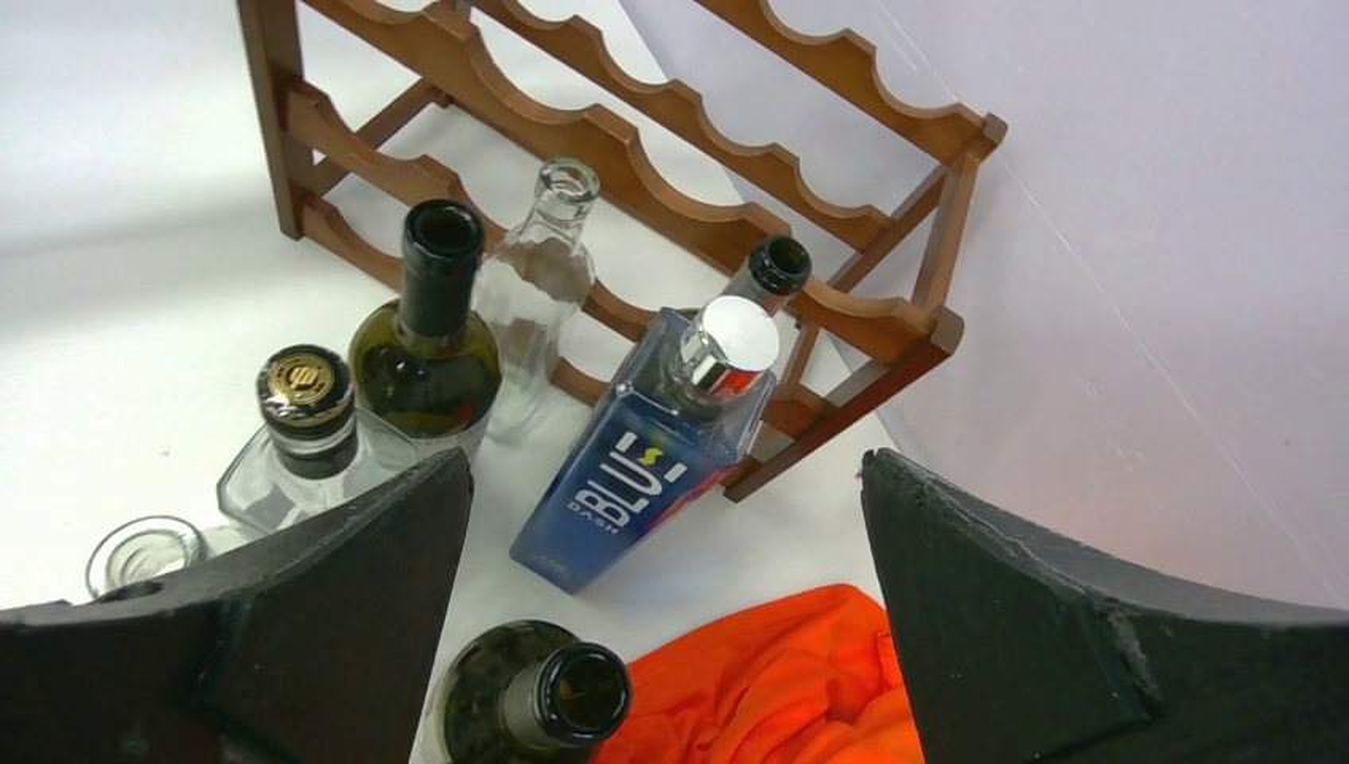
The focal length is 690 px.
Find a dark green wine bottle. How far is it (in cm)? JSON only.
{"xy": [423, 346], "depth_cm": 30.4}
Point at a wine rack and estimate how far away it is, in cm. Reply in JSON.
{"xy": [905, 330], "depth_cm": 36.8}
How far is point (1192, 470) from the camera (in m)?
0.48
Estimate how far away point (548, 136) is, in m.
0.36
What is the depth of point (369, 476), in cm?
29.3
